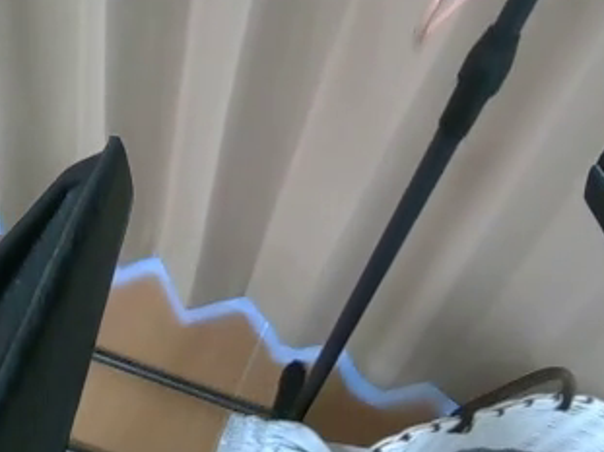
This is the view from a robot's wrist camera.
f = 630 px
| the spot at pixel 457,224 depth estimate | 37.4in. |
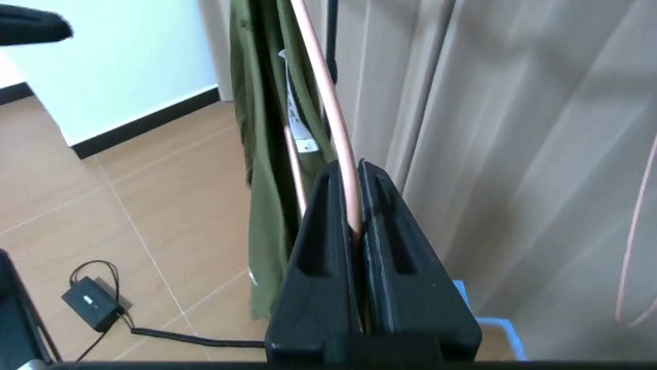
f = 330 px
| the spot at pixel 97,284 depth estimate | 47.8in. |
